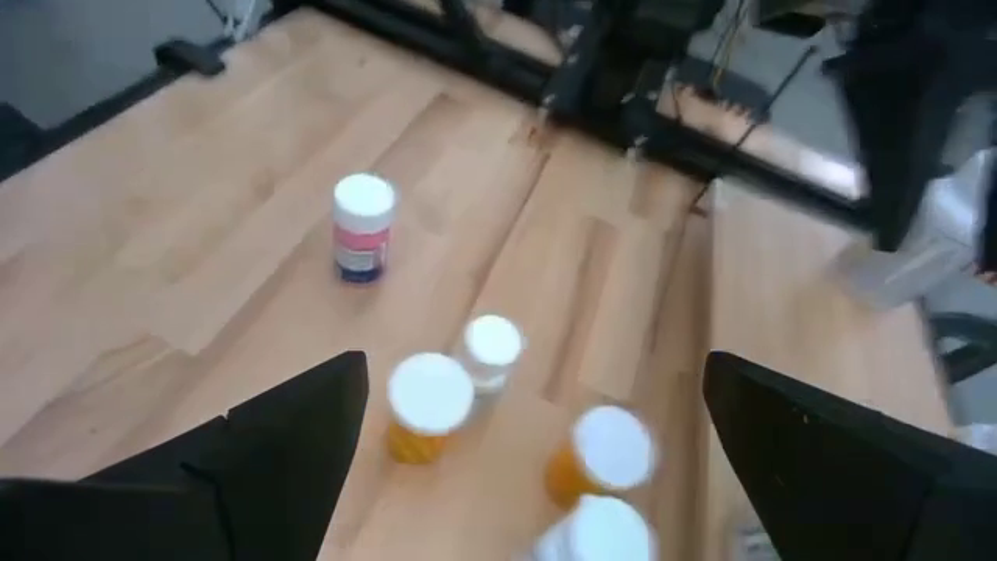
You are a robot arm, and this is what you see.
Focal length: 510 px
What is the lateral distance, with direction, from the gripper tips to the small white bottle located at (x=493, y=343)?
left by 1.2 cm
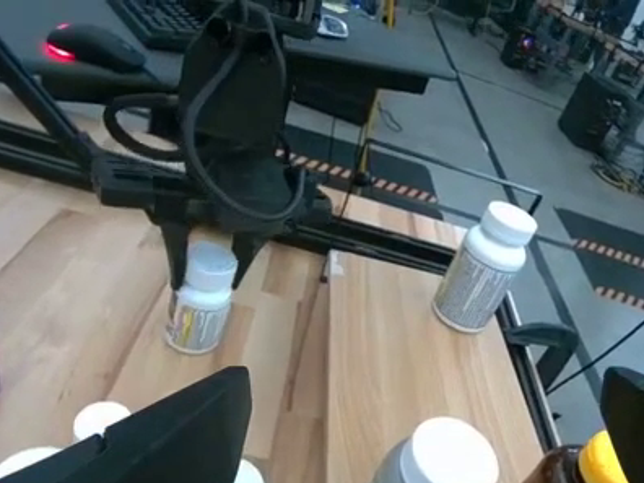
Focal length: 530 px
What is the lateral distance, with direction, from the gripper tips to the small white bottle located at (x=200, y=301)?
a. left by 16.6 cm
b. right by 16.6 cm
a.
